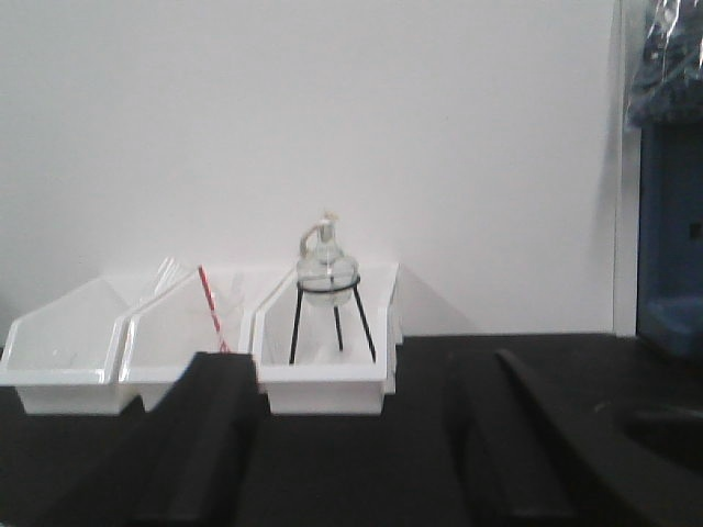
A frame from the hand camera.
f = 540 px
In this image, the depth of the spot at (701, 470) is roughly four hundred eighty-nine millimetres.
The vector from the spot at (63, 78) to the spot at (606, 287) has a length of eight hundred twenty-eight millimetres.
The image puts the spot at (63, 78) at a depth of seven hundred ninety-six millimetres.
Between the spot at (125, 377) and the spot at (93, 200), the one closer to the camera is the spot at (125, 377).
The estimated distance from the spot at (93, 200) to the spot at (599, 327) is seven hundred seventy millimetres.
